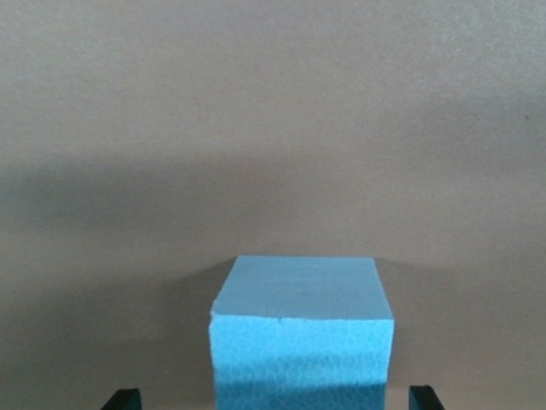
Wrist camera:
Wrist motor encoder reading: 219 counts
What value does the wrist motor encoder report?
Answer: 219 counts.
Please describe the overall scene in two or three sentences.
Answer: A light blue block with a dimpled front face rests on a plain grey-brown surface. Two dark gripper fingertips are visible at the bottom edge of the image, one on either side of the block. Soft shadows fall across the surface.
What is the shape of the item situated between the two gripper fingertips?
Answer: A rectangular block.
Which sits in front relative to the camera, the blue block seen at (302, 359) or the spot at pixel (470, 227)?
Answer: The blue block seen at (302, 359) is closest.
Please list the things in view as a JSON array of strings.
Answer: ["blue block", "plain grey-brown surface", "left black gripper fingertip", "right black gripper fingertip"]
